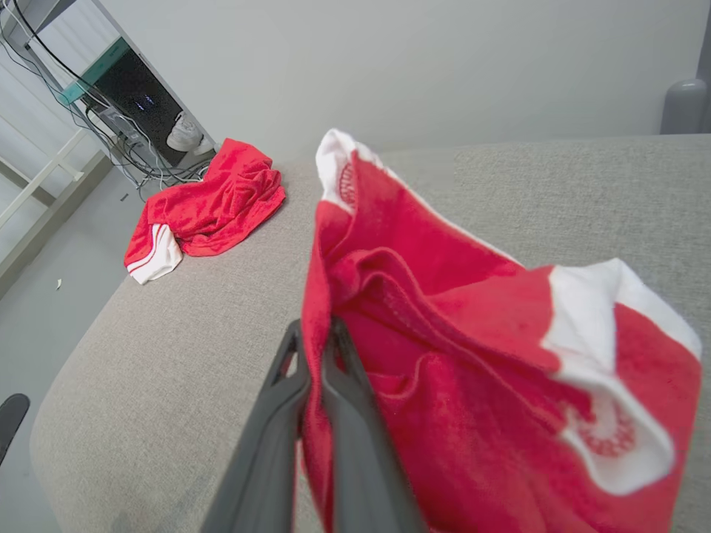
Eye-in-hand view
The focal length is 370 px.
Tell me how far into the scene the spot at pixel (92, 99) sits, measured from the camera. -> 128.9 cm
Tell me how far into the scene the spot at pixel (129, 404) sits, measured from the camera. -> 31.9 cm
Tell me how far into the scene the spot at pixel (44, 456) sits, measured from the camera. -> 34.6 cm
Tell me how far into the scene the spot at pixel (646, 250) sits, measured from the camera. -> 22.9 cm
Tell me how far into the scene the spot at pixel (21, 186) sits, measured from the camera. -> 193.6 cm
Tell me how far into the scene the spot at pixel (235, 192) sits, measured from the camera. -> 40.1 cm
